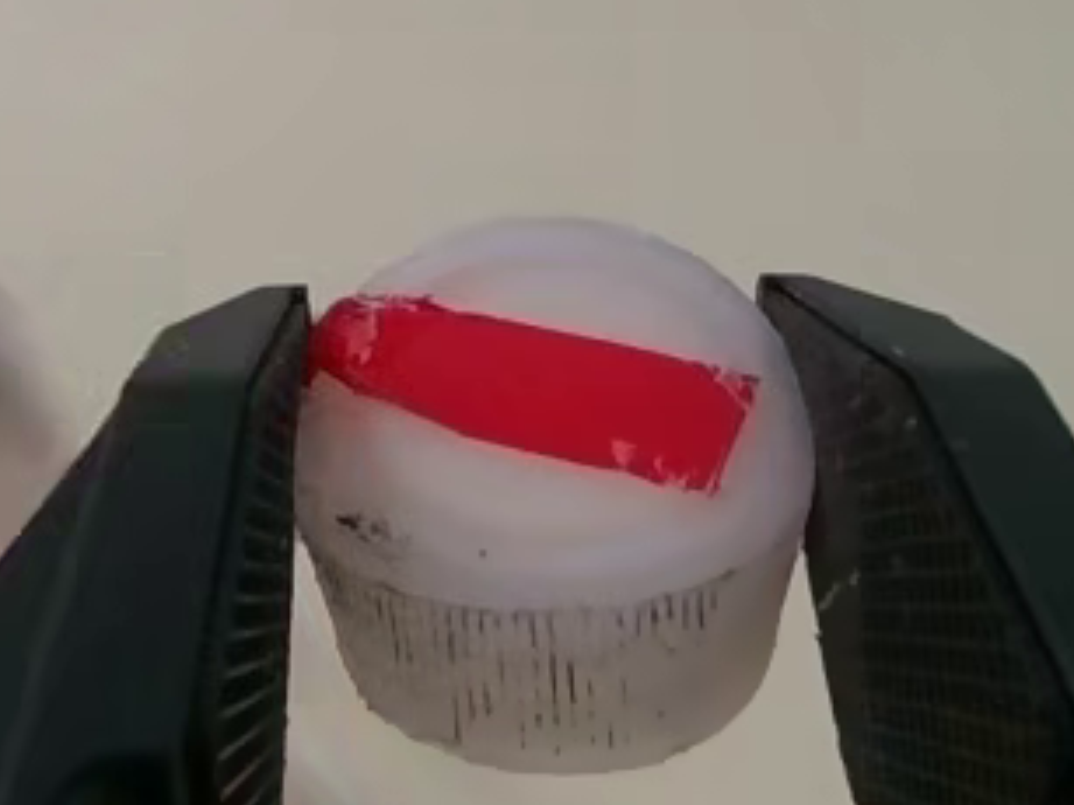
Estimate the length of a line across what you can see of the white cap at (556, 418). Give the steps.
True size ≈ 3.6 cm
Opposite edges: (556, 222), (556, 771)
Apparent size = 771 − 222 = 549 px
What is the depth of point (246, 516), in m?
0.07
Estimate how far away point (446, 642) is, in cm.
8.4
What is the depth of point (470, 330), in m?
0.09
